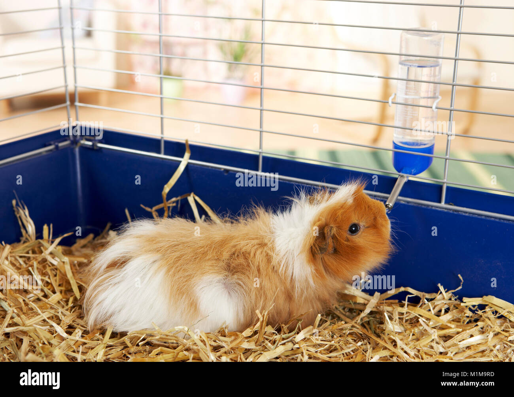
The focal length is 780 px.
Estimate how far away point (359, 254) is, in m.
0.65
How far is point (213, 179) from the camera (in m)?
0.78
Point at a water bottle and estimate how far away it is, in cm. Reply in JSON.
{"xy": [416, 97], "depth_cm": 72.6}
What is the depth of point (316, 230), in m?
0.64
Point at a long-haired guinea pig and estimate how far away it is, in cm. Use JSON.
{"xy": [238, 265], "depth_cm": 63.8}
